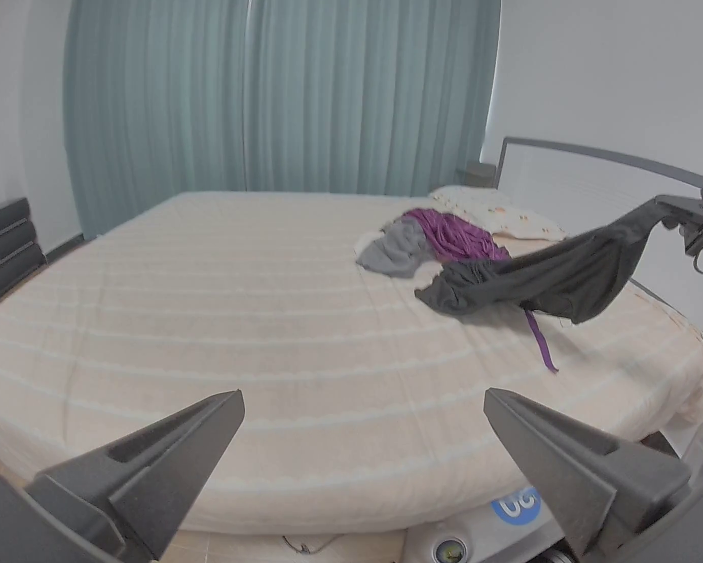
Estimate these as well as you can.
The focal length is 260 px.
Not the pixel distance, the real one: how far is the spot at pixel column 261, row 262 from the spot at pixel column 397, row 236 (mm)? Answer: Approx. 358 mm
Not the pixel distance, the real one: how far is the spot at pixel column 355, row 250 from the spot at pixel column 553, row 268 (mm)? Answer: Approx. 503 mm
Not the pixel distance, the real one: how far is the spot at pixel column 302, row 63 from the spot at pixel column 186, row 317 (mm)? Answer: Approx. 1673 mm
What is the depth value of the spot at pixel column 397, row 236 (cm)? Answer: Approx. 65.4 cm
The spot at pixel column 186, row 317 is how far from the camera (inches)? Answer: Approx. 18.0 in
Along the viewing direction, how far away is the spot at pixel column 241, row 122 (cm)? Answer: Approx. 148.0 cm
